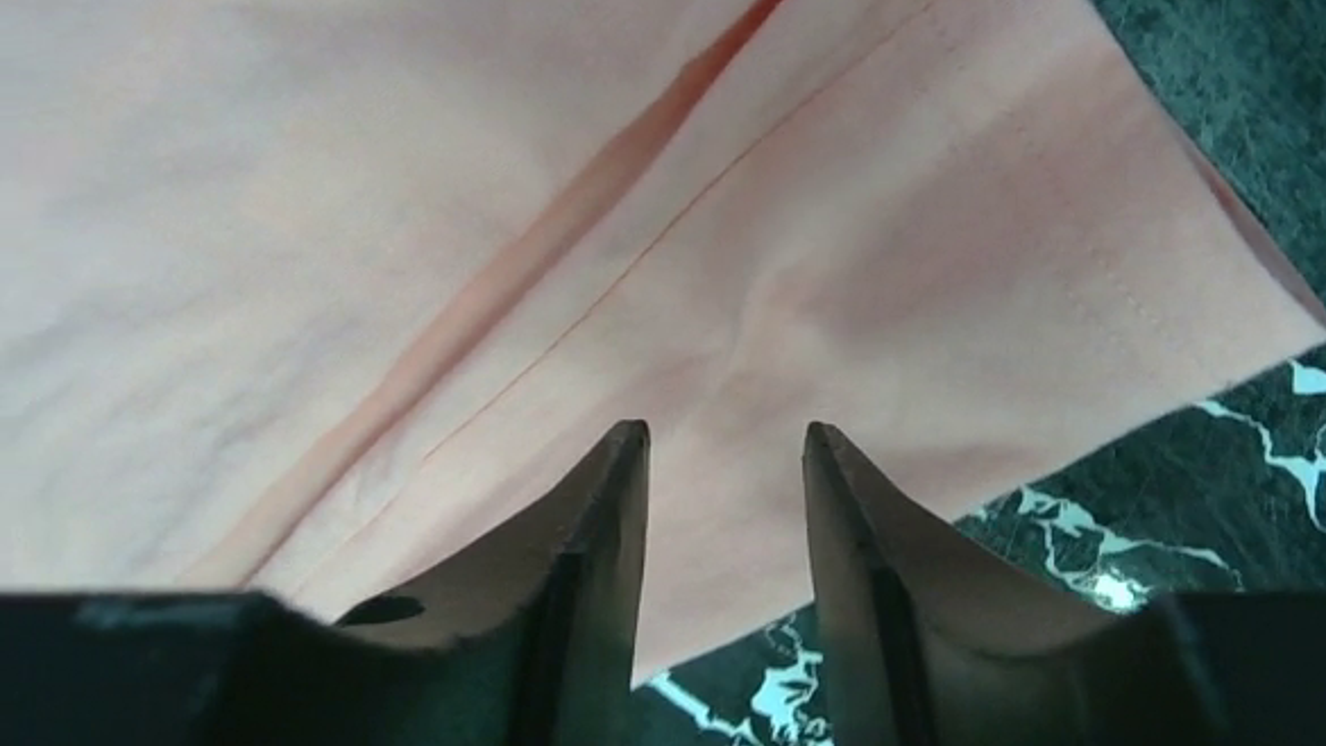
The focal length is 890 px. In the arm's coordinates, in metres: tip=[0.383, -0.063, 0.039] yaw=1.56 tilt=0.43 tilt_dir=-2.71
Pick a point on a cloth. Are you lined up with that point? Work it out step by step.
Cloth: at (465, 121)
Where the gripper would land: (755, 356)
Offset right in the picture ≈ -0.051 m
Offset up in the picture ≈ 0.045 m
Picture right, in the arm's axes = (cos(yaw), sin(yaw)) = (cos(1.56), sin(1.56)) = (0.011, 1.000)
Picture up, in the arm's axes = (-sin(yaw), cos(yaw)) = (-1.000, 0.011)
Move = offset right * picture right + offset up * picture up = -0.051 * (0.011, 1.000) + 0.045 * (-1.000, 0.011) = (-0.046, -0.051) m
Goal = tip + move = (0.383, -0.063) + (-0.046, -0.051) = (0.337, -0.114) m
Length of the move = sqrt((-0.046)^2 + (-0.051)^2) = 0.069 m
Lined up (within 0.02 m)? 0.069 >= 0.02, so no
